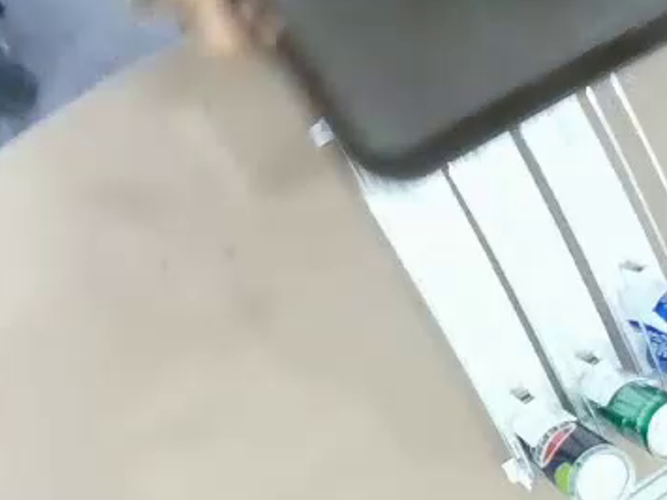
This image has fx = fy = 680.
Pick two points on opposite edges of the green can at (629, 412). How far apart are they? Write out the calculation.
Actual size ≈ 4.8 cm
Opposite edges: (618, 431), (647, 382)
Apparent size = √((647 - 618)² + (431 - 382)²) = 57 px
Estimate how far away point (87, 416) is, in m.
0.584
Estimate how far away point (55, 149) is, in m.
0.544
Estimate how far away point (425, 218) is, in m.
0.587
